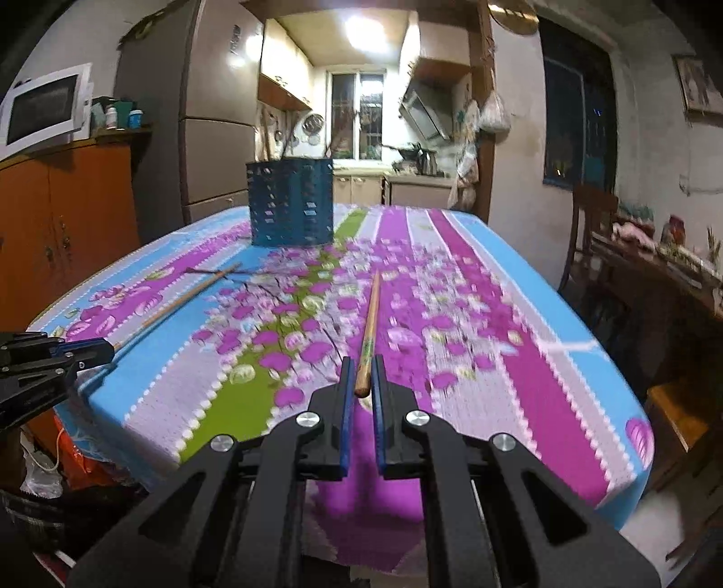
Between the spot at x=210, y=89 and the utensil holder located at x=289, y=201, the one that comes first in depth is the utensil holder located at x=289, y=201.
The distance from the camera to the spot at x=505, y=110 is 1.13 meters.
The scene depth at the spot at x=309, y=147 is 3.20 meters.
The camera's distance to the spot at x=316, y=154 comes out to 3.24 meters.
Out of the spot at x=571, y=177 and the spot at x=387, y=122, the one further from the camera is the spot at x=387, y=122.
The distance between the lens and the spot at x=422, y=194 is 1.69 meters.
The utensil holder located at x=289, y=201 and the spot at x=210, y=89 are 0.96 meters apart.
